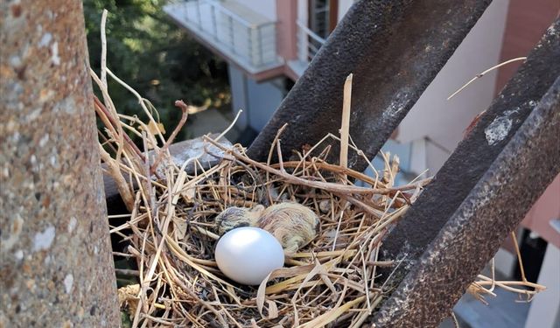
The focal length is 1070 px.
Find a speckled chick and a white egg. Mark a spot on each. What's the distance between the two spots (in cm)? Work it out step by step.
Speckled chick: at (290, 225), depth: about 64.6 cm
White egg: at (248, 254), depth: about 61.9 cm
Offset in the image plane: about 2.9 cm
Depth offset = 64.6 - 61.9 = 2.7 cm
Distance = sqrt(offset in the image plane^2 + depth offset^2) = sqrt(2.9^2 + 2.7^2) = 4.0 cm
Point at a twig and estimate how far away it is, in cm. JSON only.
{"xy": [346, 122], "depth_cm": 63.9}
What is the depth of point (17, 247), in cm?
40.8
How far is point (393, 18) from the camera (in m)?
0.618
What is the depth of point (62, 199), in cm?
41.4
